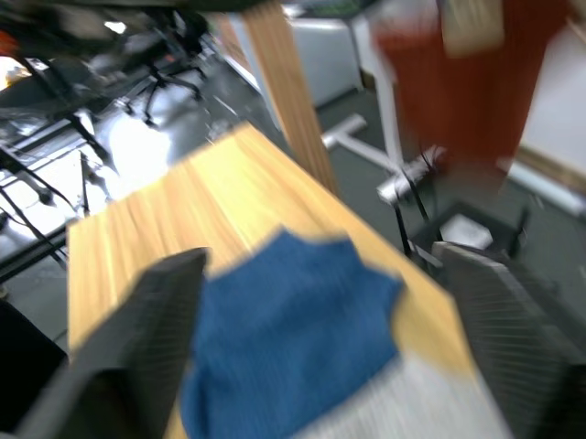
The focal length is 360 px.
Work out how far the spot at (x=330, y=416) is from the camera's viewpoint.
23.7 cm.
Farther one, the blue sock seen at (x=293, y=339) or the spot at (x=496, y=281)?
The blue sock seen at (x=293, y=339).
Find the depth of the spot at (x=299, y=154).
47.0 cm.
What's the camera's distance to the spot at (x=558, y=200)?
100.7 cm.
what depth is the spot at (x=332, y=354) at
26.4 cm.
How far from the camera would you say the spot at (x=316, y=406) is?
24.2 cm.
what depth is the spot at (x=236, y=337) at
29.5 cm.
